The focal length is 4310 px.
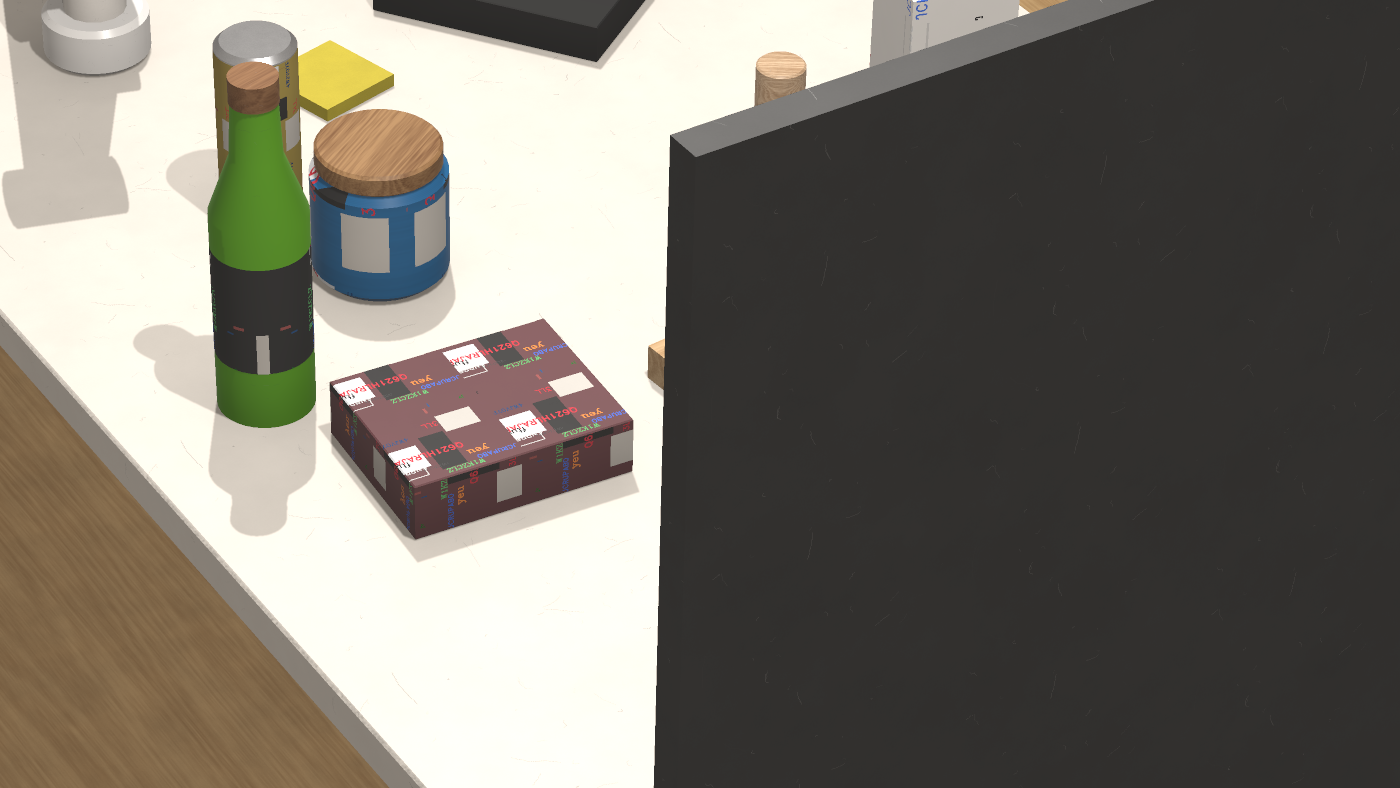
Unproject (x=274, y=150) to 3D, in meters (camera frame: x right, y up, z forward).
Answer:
(-0.246, 0.141, 2.489)

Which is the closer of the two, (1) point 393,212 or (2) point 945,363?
(2) point 945,363

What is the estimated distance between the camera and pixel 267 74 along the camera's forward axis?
247.2 cm

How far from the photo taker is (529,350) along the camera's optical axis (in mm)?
2588

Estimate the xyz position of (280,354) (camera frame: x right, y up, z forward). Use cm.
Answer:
(-24.9, 2.3, 255.5)

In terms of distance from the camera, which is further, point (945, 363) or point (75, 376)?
point (75, 376)

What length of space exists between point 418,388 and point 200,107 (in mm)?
399

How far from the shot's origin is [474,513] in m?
2.513

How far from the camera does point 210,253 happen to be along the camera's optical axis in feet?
8.309

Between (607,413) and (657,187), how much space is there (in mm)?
302

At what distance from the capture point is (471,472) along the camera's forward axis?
2494 millimetres

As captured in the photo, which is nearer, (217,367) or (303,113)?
(217,367)

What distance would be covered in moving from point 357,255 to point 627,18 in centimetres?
37.8

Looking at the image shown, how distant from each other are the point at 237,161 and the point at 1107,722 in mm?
634

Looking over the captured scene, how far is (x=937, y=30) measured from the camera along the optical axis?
2624mm

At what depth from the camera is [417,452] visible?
250.4 cm

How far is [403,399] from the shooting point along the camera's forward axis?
8.351ft
